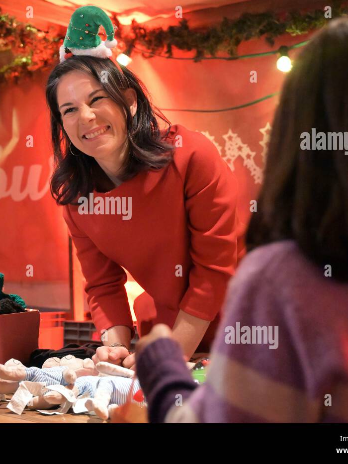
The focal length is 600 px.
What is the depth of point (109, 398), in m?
1.385
